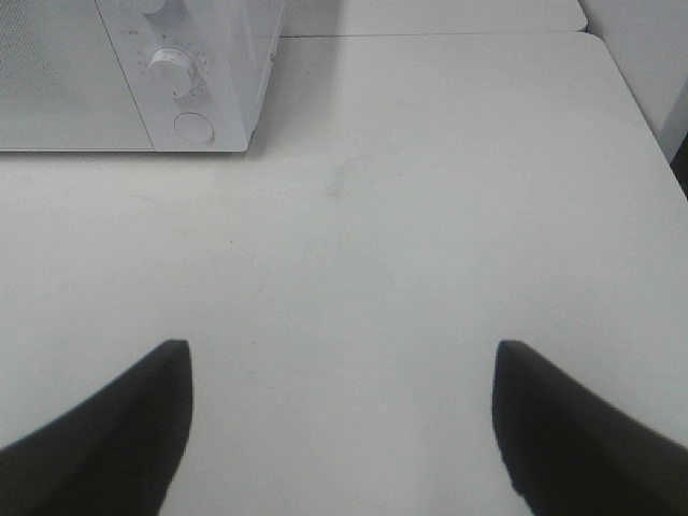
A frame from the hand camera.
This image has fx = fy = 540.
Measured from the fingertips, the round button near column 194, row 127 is 0.431 metres away.
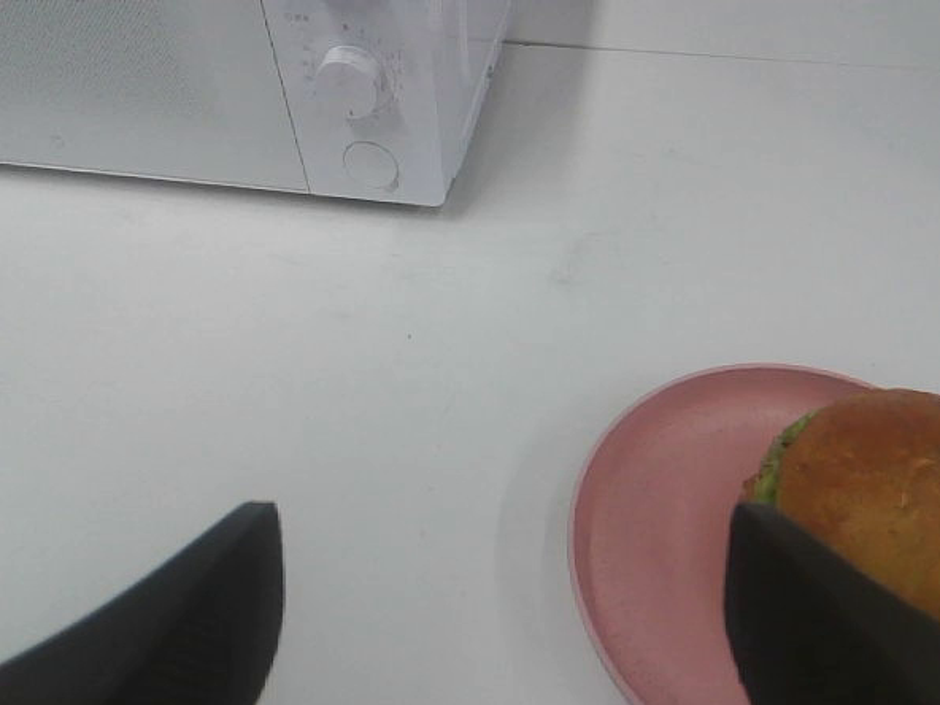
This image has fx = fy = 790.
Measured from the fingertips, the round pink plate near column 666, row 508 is 0.282 metres away.
